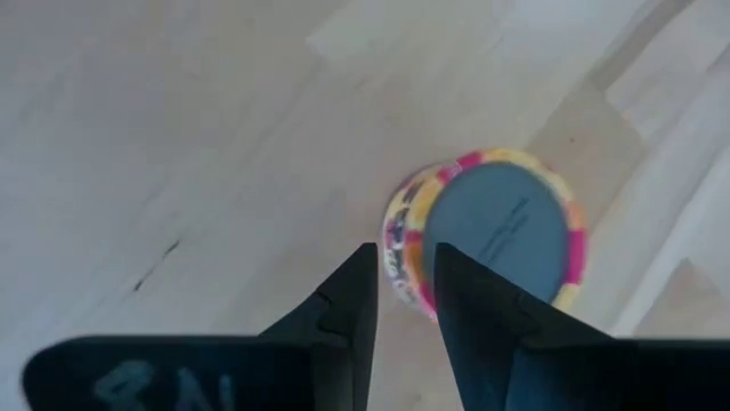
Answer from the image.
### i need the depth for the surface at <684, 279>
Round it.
approximately 0.17 meters

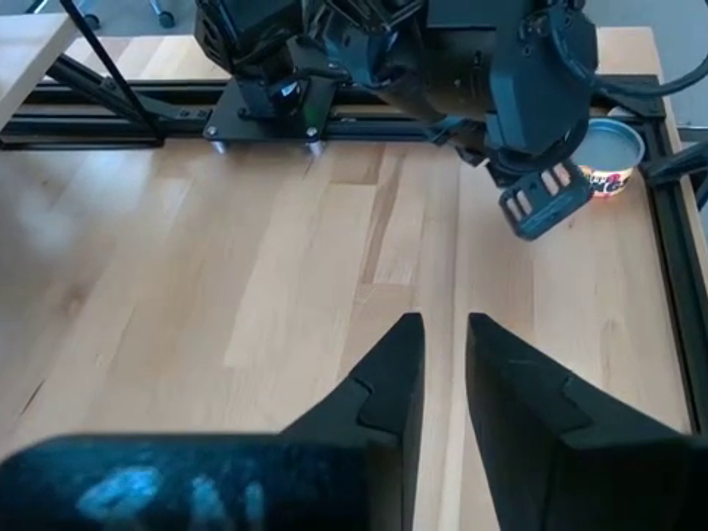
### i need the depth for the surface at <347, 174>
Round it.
approximately 0.47 meters

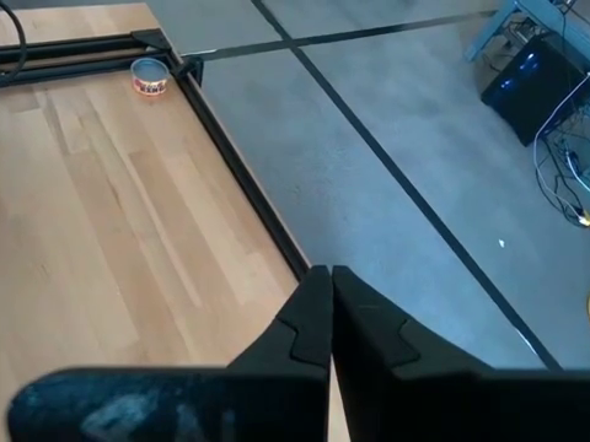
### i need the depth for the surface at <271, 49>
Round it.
approximately 2.32 meters

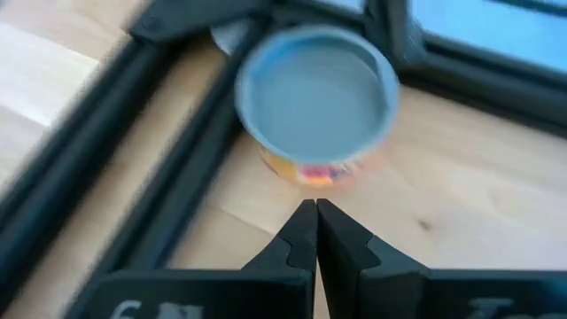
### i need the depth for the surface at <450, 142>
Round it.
approximately 0.14 meters

